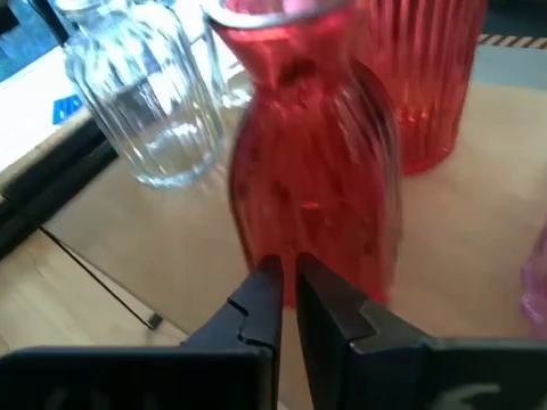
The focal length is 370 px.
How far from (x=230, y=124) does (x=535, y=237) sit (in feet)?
0.55

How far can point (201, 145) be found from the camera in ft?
0.66

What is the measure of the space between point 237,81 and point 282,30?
162 mm

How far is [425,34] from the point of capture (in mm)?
127

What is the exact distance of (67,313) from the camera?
34.4 cm

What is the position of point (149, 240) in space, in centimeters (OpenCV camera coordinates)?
(-6.4, 1.8, 18.6)

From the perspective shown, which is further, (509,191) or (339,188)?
(509,191)

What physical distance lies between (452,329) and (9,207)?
20.03 inches

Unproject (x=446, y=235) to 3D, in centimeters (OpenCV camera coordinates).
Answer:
(7.1, 1.2, 15.6)

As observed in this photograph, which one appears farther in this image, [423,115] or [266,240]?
[423,115]

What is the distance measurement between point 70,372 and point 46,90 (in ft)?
10.57

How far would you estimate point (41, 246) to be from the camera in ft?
1.35

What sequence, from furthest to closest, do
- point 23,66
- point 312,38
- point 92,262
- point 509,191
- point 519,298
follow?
point 23,66, point 92,262, point 509,191, point 519,298, point 312,38

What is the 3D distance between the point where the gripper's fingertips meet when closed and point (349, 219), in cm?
2.3

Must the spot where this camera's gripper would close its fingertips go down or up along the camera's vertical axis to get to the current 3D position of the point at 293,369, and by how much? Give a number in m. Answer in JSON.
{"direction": "down", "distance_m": 0.041}

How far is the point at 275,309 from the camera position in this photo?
0.07 meters

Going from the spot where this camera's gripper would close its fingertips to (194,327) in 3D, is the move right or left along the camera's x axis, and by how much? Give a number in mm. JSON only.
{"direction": "left", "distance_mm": 37}

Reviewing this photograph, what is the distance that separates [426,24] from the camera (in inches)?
4.92

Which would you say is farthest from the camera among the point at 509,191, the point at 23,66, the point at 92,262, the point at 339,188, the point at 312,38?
the point at 23,66

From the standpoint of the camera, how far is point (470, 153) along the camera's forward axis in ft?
0.60

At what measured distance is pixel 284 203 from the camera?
0.11 metres

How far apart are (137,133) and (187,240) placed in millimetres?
58

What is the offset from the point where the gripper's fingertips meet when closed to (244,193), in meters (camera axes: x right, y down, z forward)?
(-0.013, -0.022, 0.001)

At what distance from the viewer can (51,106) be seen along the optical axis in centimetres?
244.6

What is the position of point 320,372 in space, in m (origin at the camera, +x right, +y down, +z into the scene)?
(0.010, 0.035, 0.077)

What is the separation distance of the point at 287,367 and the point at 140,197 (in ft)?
0.42

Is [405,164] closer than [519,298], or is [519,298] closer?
[519,298]
